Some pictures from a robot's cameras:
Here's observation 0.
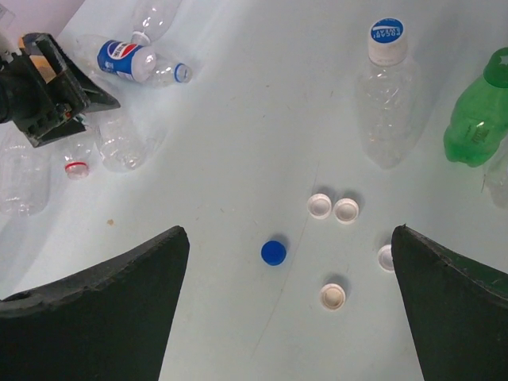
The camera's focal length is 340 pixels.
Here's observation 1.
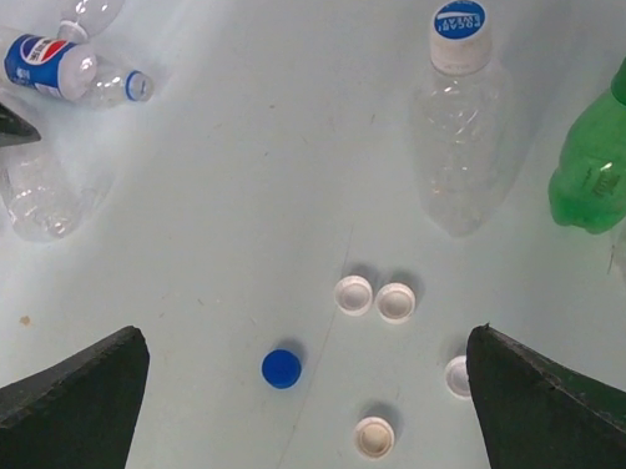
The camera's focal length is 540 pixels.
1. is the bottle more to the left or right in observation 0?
Right.
